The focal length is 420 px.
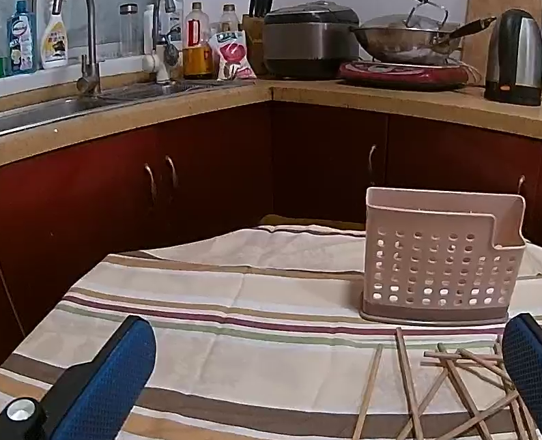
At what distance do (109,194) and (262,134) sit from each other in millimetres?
476

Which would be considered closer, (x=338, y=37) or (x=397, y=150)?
(x=397, y=150)

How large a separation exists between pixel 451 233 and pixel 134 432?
367 millimetres

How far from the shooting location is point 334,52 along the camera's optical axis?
3.851ft

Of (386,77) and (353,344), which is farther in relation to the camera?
(386,77)

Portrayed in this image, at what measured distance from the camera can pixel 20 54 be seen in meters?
1.048

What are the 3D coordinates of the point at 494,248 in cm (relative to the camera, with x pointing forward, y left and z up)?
(40.3, -23.6, -3.3)

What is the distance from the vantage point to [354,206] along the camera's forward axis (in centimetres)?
105.8

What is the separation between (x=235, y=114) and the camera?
41.10 inches

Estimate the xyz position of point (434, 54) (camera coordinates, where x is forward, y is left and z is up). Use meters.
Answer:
(1.018, -0.435, 0.452)

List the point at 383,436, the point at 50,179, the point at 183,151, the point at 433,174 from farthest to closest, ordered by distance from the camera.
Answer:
the point at 183,151 > the point at 433,174 > the point at 50,179 > the point at 383,436

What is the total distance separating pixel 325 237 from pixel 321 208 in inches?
17.35

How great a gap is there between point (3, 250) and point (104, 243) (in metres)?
0.225

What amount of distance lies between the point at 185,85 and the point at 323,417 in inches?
43.15

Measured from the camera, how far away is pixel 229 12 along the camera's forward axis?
1342 millimetres

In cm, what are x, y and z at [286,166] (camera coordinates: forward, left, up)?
(117.5, -4.2, 15.1)

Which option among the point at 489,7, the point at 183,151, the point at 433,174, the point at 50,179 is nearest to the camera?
the point at 50,179

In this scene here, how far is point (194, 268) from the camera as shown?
0.603 meters

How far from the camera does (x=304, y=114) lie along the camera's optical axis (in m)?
1.069

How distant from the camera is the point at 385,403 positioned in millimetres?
358

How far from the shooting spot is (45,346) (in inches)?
17.28

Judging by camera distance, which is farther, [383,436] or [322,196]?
[322,196]

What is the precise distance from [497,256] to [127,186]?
715mm
